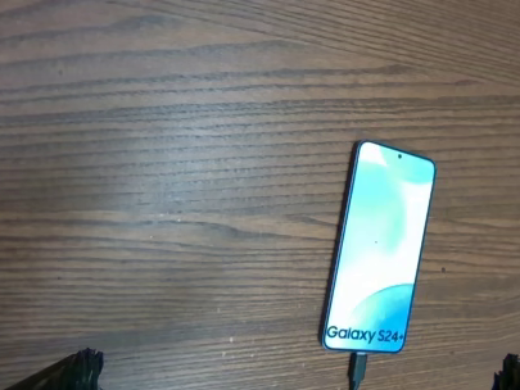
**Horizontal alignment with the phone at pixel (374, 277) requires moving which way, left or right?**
Right.

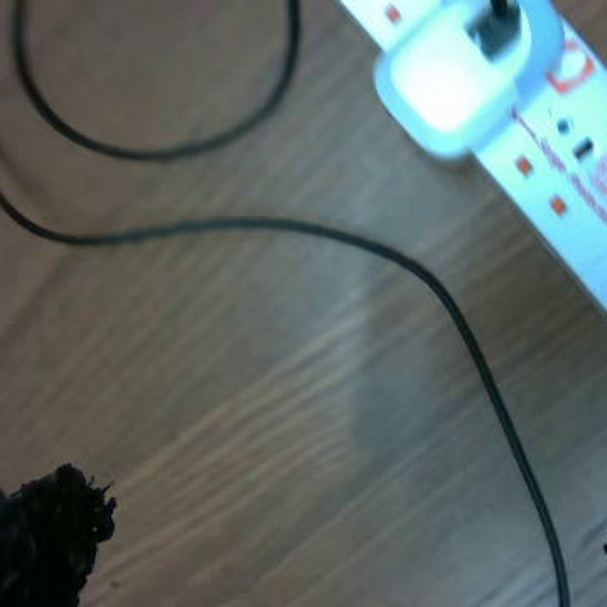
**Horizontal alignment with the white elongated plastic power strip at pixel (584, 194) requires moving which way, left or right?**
Right.

